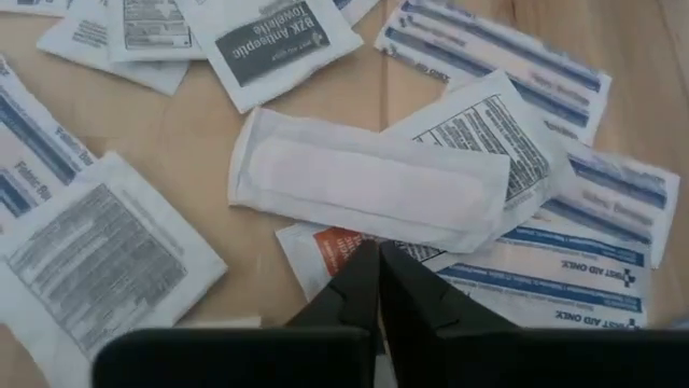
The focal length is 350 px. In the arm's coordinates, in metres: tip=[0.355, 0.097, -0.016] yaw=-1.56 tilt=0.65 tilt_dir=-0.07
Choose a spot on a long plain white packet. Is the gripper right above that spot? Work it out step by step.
Long plain white packet: at (366, 189)
Going straight down, the gripper lands at: (377, 257)
Error right in the image ≈ -0.005 m
Error up in the image ≈ 0.022 m
Image right, in the arm's axes = (cos(yaw), sin(yaw)) = (cos(-1.56), sin(-1.56)) = (0.011, -1.000)
Image up, in the arm's axes = (-sin(yaw), cos(yaw)) = (1.000, 0.011)
Move = error right * image right + error up * image up = -0.005 * (0.011, -1.000) + 0.022 * (1.000, 0.011) = (0.022, 0.005) m
Target = tip + move = (0.355, 0.097) + (0.022, 0.005) = (0.377, 0.102) m
Distance to move = sqrt(0.022^2 + 0.005^2) = 0.023 m
Lined up (within 0.02 m)? 0.023 >= 0.02, so no
